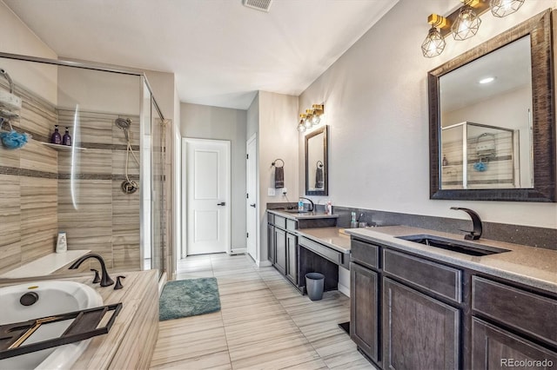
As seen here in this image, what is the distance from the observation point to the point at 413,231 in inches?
67.8

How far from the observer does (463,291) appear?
3.46ft

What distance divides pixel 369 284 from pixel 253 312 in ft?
4.35

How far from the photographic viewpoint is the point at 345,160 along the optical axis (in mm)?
2785

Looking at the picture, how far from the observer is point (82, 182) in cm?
271

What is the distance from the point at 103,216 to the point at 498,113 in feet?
12.0

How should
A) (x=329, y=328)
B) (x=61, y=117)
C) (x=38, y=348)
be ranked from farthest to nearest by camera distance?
(x=61, y=117) > (x=329, y=328) > (x=38, y=348)

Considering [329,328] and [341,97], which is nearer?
[329,328]

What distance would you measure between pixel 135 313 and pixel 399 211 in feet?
6.64

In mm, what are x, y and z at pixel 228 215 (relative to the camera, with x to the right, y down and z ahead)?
(-956, 590, 4551)

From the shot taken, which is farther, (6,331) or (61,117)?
(61,117)

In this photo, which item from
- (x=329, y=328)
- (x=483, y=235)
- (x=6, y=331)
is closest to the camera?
(x=6, y=331)

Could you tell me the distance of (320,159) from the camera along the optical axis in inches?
129

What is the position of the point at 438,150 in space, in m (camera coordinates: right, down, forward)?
(1.15, -0.25, 1.71)

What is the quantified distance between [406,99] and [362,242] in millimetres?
1263

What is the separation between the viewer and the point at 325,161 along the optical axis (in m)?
3.17

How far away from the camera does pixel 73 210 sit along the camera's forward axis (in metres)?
2.70

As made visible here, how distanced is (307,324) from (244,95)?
345 centimetres

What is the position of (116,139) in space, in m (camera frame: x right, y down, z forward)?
(-1.90, -0.54, 2.79)

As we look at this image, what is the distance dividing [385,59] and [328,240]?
1.74 m

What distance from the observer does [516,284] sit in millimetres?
878

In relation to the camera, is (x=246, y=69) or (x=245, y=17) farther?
(x=246, y=69)

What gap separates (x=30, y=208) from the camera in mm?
2320
